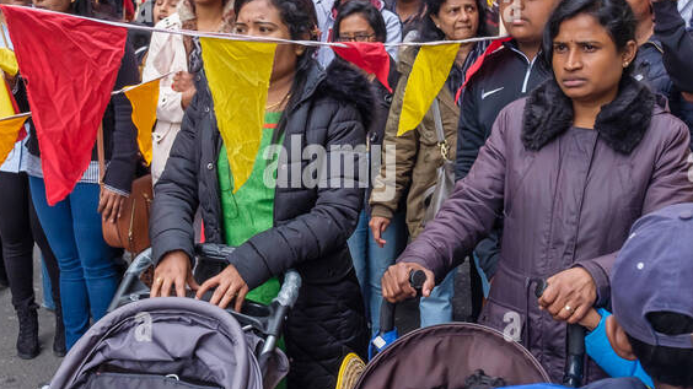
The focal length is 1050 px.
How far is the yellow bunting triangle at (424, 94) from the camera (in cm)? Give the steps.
Edges: (441, 42), (405, 134)
Real size: about 42.3 cm
Size in the image = sqrt((441 - 405)^2 + (134 - 42)^2) = 99 px
Depth = focal length * real size / size in the image = 1050 * 42.3 / 99 = 448.6 cm
